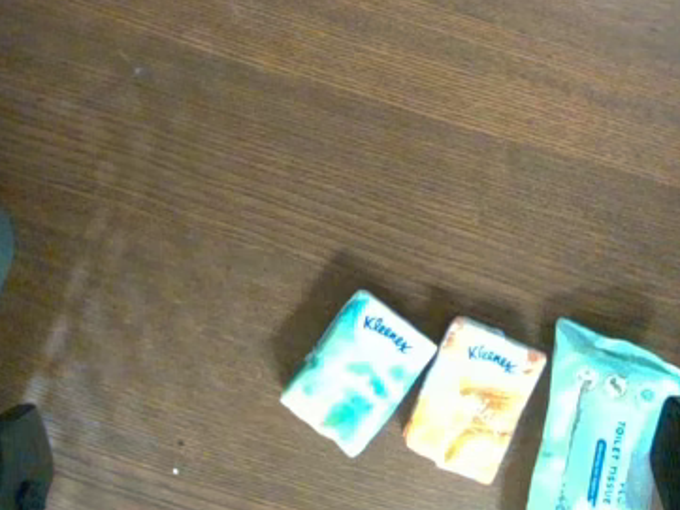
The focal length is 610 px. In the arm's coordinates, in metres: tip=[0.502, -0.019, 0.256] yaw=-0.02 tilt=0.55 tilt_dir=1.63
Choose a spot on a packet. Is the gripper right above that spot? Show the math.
Packet: pixel (373, 352)
Spot straight below the gripper: (374, 324)
Error right in the picture: about 0.000 m
Error up in the picture: about -0.015 m
Picture right, in the arm's axes = (cos(yaw), sin(yaw)) = (cos(-0.02), sin(-0.02)) = (1.000, -0.020)
Picture up, in the arm's axes = (-sin(yaw), cos(yaw)) = (0.020, 1.000)
Move = error right * picture right + error up * picture up = 0.000 * (1.000, -0.020) + (-0.015) * (0.020, 1.000) = (0.000, -0.015) m
Target = tip + move = (0.502, -0.019) + (0.000, -0.015) = (0.502, -0.034) m
Distance to move = sqrt(0.000^2 + (-0.015)^2) = 0.015 m
Lined up (within 0.02 m)? 0.015 < 0.02, so yes
